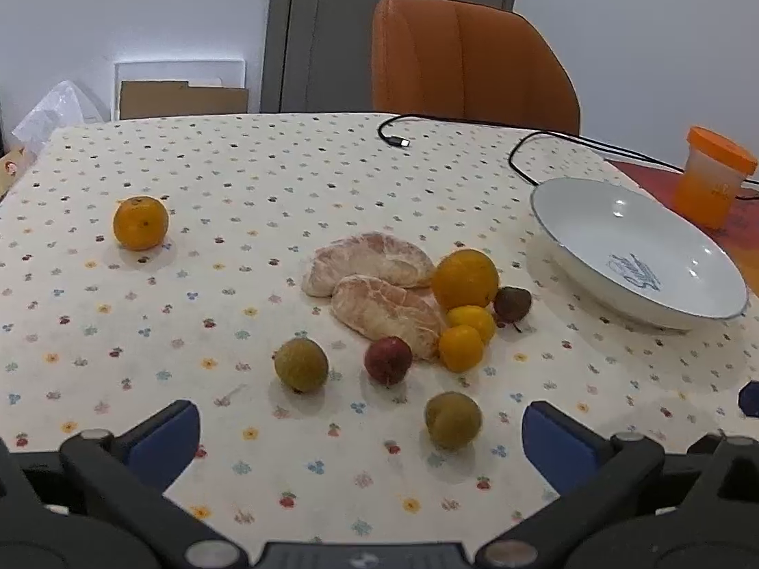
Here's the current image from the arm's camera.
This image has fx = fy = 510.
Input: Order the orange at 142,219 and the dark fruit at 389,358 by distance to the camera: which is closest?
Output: the dark fruit
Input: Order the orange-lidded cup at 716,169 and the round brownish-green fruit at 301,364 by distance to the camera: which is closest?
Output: the round brownish-green fruit
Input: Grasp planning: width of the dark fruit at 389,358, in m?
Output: approximately 0.023 m
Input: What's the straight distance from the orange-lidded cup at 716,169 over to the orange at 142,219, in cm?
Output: approximately 61.4 cm
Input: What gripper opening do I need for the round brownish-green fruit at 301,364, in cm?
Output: approximately 2.5 cm
